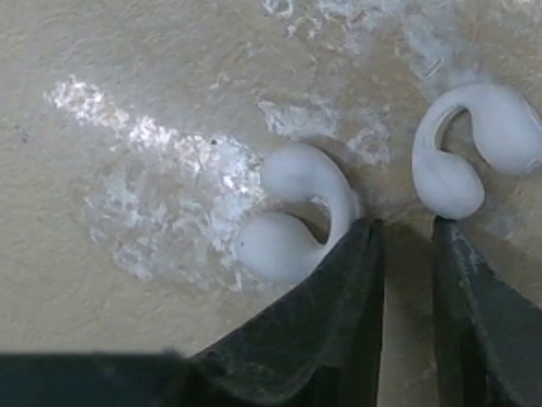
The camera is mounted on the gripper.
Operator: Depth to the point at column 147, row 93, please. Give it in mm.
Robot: 163
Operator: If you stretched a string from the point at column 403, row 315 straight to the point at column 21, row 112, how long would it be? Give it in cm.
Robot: 9.5
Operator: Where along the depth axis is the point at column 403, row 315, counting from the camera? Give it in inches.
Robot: 6.1
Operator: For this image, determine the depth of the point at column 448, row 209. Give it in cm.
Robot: 14.3
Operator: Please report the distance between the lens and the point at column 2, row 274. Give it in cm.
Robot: 18.3
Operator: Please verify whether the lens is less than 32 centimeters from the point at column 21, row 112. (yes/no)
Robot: Yes.
